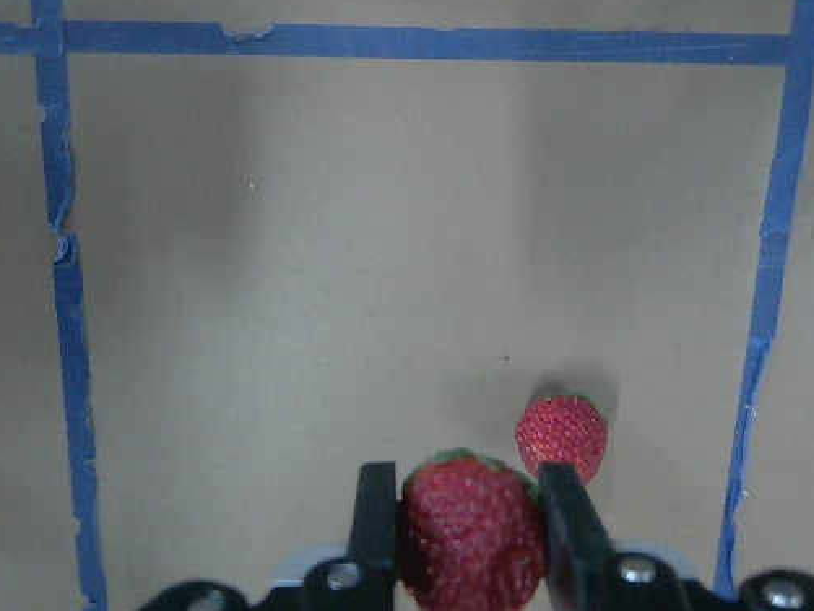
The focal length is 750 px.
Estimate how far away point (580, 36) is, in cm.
24.4
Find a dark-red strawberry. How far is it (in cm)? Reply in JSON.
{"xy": [561, 429], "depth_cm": 24.8}
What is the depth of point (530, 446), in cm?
25.0
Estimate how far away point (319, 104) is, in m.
0.246
